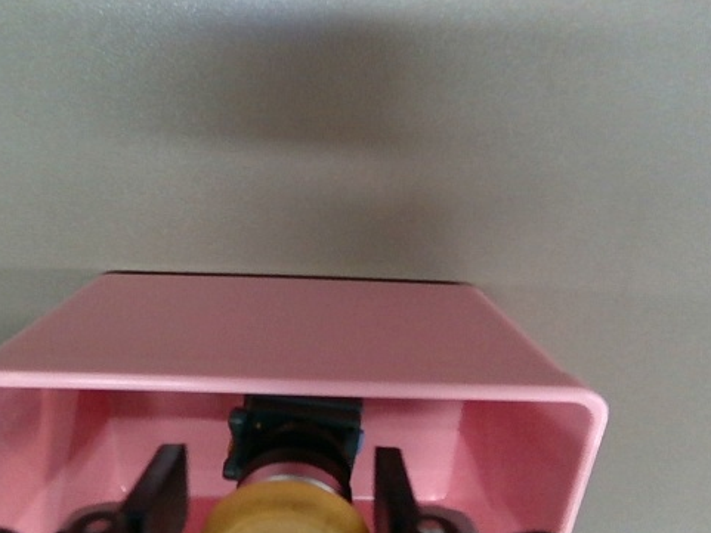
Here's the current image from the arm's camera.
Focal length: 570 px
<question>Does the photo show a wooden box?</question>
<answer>Nope.</answer>
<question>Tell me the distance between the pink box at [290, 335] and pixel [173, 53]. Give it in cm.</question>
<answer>8.6</answer>
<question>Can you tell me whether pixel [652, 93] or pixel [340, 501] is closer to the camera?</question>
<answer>pixel [340, 501]</answer>
